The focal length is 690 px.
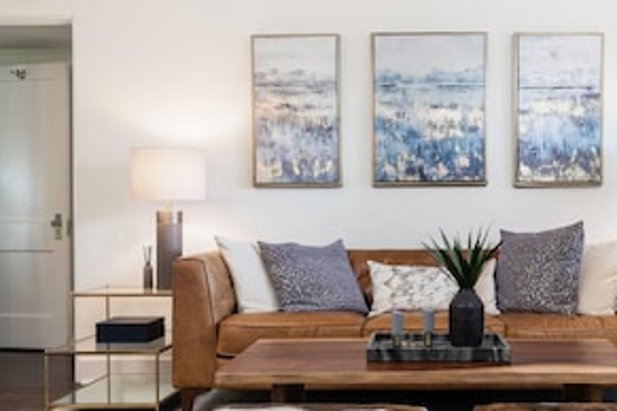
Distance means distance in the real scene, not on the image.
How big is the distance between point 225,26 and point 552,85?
1938mm

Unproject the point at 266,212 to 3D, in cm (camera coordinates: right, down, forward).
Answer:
(-23, 5, 416)

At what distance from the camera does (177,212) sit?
155 inches

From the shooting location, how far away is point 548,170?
12.6 ft

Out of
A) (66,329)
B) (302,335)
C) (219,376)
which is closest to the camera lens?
(219,376)

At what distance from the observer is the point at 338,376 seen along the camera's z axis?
6.99 ft

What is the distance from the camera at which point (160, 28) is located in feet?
14.0

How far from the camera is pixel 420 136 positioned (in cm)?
400

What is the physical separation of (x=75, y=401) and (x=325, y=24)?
2420 millimetres

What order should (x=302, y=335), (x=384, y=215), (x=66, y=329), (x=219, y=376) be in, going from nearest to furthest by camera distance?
1. (x=219, y=376)
2. (x=302, y=335)
3. (x=384, y=215)
4. (x=66, y=329)

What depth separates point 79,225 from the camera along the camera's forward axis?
433 centimetres

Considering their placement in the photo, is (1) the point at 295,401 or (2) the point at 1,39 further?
(2) the point at 1,39

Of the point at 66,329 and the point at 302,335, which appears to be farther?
the point at 66,329

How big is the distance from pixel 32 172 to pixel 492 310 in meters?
3.67

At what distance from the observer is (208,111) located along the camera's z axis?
4227 millimetres

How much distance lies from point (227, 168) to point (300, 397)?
194cm

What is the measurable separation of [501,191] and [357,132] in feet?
3.01

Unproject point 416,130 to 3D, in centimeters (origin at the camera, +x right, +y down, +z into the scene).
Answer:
(64, -44, 400)

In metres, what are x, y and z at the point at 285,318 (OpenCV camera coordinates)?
(-0.10, 0.54, 3.32)

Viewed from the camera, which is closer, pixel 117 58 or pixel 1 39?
pixel 117 58

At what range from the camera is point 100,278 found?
431 cm

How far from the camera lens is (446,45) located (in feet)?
13.0

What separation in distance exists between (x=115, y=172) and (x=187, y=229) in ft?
1.76
